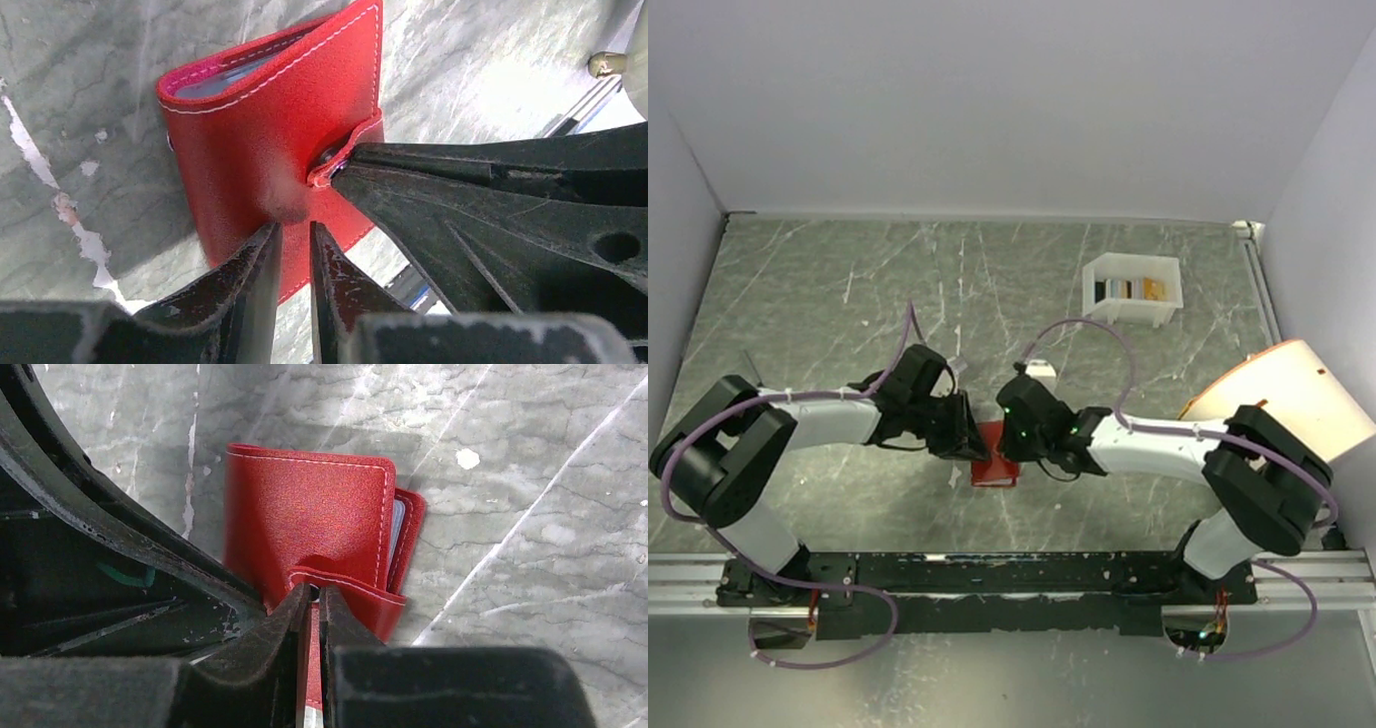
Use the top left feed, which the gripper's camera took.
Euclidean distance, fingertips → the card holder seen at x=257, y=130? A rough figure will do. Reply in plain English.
The card holder seen at x=257, y=130 lies roughly 48 millimetres from the fingertips.
